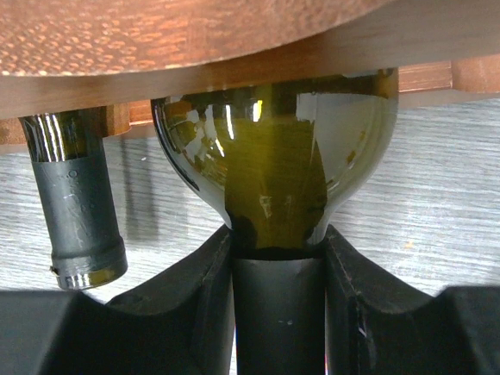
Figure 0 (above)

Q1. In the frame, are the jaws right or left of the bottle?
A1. right

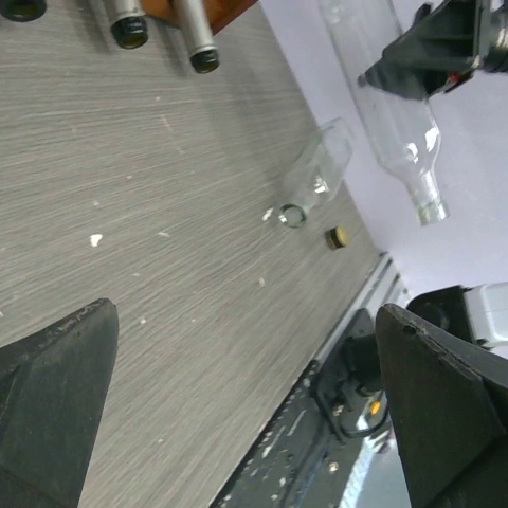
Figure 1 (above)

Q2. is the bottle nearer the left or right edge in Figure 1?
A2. right

